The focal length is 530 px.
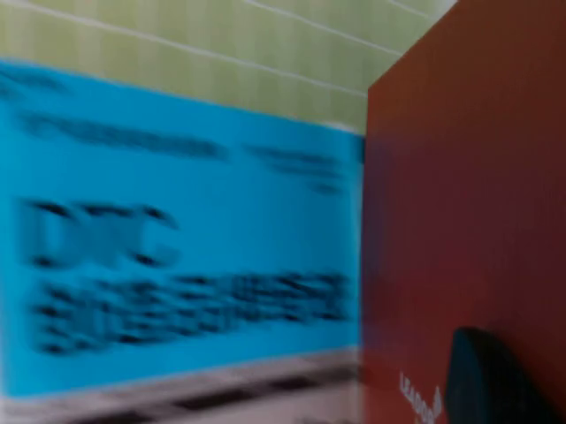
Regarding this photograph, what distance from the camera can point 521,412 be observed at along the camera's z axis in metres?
0.08

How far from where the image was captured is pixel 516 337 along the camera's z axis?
103 mm

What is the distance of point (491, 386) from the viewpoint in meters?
0.09

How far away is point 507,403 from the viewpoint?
3.24 inches

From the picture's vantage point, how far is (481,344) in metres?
0.10

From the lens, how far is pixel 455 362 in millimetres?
111
